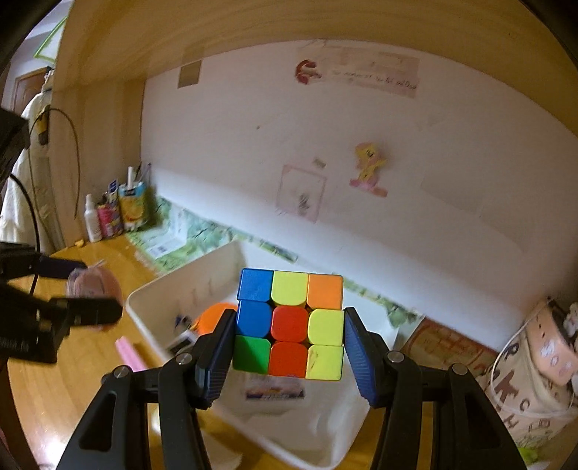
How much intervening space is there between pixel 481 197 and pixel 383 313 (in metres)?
0.21

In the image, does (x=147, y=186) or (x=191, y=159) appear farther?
(x=147, y=186)

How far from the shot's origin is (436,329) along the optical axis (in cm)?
26.6

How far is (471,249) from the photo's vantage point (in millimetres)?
216

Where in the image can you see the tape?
(92, 284)

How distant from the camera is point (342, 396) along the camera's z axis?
232mm

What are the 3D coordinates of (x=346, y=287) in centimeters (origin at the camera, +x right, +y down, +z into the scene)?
(8.7, 7.9, 32.9)

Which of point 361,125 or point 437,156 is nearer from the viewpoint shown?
point 437,156

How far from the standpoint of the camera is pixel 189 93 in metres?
0.39

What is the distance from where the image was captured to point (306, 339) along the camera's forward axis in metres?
0.10

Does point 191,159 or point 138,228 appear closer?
point 191,159

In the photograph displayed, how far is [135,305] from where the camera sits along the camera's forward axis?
24.9 cm

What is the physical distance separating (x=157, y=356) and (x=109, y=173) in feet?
1.75

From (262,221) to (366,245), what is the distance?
0.17 meters

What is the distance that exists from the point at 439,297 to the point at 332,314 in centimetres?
24.1

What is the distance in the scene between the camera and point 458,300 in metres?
0.24

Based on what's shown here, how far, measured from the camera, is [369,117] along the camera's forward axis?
9.51 inches

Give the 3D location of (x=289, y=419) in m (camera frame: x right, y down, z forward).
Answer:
(0.000, 0.211, 0.200)

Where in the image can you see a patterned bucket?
(527, 391)

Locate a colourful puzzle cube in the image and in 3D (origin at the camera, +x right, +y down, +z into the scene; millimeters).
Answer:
(289,323), at (0, 43, 104)
